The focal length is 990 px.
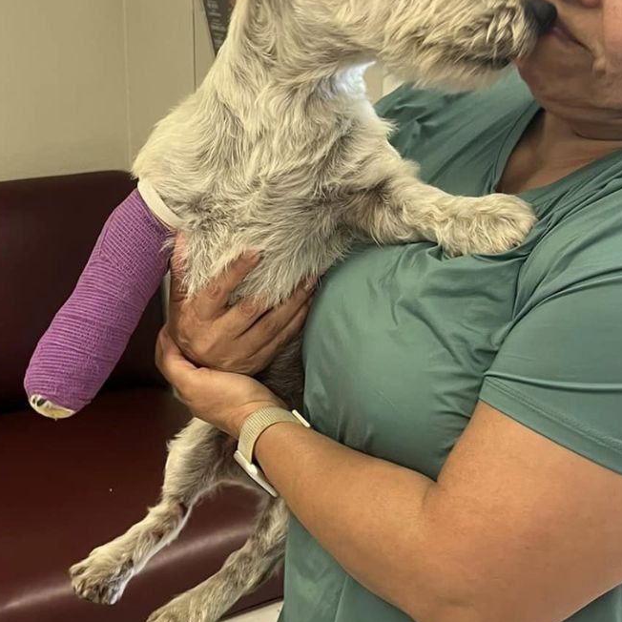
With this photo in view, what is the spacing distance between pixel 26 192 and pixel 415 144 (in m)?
1.71

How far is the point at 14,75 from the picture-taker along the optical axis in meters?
2.87

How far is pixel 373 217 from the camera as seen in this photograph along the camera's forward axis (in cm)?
120

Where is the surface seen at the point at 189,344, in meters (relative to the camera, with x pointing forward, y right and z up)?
(1.26, -0.16, -0.04)

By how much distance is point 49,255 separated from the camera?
108 inches

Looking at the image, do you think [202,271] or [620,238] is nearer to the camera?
[620,238]

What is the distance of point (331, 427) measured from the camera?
40.9 inches

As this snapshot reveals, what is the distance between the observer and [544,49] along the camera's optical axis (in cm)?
104

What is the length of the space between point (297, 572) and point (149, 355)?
5.99 feet

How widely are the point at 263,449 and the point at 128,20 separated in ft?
7.38

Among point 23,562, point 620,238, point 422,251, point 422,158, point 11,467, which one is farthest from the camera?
point 11,467

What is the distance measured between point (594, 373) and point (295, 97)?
0.59m

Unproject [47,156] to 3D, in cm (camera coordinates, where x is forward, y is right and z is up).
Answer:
(300, -81, 47)

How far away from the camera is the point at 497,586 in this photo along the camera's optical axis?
2.71 feet

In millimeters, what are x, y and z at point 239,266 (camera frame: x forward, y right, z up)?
(1194, -86, 54)

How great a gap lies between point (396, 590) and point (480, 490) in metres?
0.14

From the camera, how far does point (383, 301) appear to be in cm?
100

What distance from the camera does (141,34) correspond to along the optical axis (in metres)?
2.92

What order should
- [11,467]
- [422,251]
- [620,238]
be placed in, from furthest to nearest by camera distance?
1. [11,467]
2. [422,251]
3. [620,238]

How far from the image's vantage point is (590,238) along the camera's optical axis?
850 millimetres

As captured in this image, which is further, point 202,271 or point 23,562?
point 23,562

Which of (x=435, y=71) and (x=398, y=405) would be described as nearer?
(x=398, y=405)

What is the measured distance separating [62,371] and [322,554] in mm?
374
